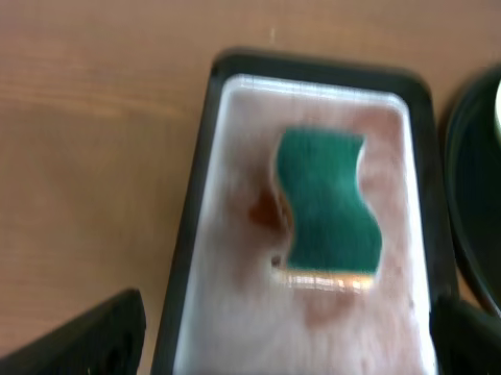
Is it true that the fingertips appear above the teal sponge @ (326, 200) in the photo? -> nope
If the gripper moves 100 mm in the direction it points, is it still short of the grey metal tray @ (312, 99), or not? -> yep
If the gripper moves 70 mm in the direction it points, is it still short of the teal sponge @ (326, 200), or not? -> yep
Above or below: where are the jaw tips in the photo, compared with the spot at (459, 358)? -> above
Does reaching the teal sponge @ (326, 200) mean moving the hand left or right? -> right
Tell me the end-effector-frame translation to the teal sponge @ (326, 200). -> 28 mm to the right, 45 mm down, 148 mm forward
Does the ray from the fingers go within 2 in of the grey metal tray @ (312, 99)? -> yep
